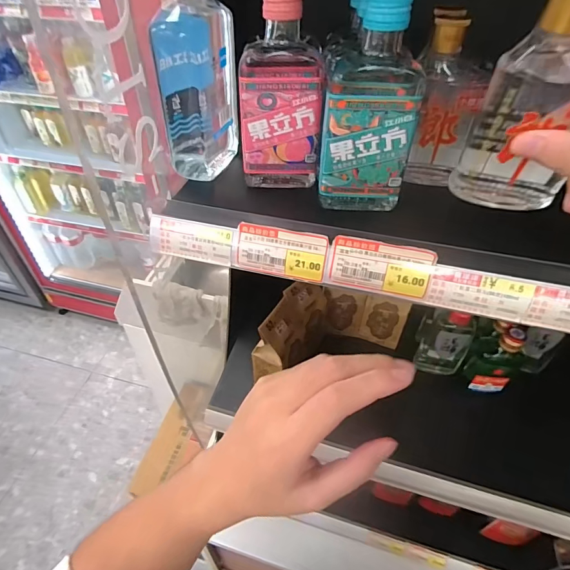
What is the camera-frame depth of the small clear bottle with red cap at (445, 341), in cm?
57.9
